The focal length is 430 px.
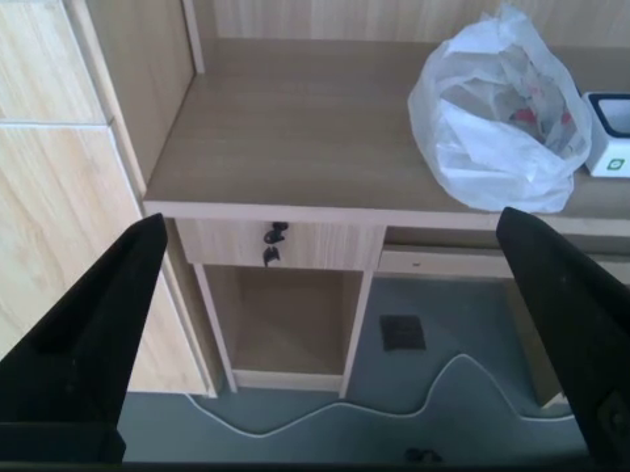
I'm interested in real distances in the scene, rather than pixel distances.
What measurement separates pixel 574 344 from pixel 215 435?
97.4 centimetres

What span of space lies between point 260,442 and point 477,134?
784 mm

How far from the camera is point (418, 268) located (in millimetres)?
617

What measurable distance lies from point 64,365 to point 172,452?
3.222ft

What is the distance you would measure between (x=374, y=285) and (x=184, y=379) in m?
0.564

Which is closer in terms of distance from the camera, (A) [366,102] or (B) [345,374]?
(A) [366,102]

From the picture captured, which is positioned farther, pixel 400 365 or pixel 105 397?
pixel 400 365

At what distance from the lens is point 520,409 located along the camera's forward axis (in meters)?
1.004

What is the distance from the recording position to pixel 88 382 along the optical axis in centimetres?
8.6

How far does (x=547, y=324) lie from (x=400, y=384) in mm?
987

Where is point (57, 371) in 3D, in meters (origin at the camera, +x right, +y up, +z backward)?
(-0.049, -0.026, -0.079)

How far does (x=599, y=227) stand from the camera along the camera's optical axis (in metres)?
0.534

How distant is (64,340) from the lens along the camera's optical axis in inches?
3.37

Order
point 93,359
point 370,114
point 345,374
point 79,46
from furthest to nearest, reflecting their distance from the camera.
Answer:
point 345,374 → point 370,114 → point 79,46 → point 93,359

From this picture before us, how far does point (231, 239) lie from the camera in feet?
1.844

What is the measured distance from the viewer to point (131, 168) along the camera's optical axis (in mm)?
483

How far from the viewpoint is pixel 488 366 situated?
1.064 m

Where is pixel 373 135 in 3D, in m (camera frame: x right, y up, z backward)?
(0.080, 0.138, -0.605)

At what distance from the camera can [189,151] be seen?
0.566 meters

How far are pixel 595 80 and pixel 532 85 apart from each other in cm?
18.5

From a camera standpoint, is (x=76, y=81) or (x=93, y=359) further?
(x=76, y=81)

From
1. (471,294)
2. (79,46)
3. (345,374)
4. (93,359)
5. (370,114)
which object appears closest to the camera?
(93,359)

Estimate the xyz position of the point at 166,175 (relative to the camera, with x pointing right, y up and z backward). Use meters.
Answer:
(-0.189, 0.076, -0.534)
